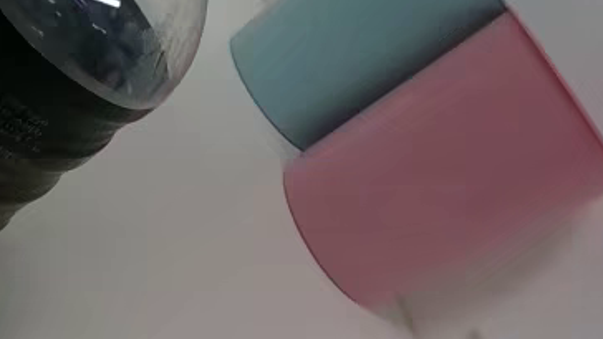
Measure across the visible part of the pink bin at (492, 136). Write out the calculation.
Physical size: about 21.9 cm
Edge pixels: (318, 260), (571, 93)
Apparent size = sqrt((571 - 318)^2 + (260 - 93)^2) = 303 px
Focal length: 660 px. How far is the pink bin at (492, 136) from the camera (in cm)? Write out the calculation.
Distance from the camera = focal length * physical size / apparent size = 660 * 21.9 / 303 = 47.7 cm
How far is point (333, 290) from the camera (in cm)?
52.4
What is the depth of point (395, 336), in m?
0.58
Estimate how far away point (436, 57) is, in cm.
55.1
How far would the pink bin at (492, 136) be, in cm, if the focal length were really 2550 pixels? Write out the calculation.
Distance from the camera = focal length * physical size / apparent size = 2550 * 21.9 / 303 = 184.3 cm
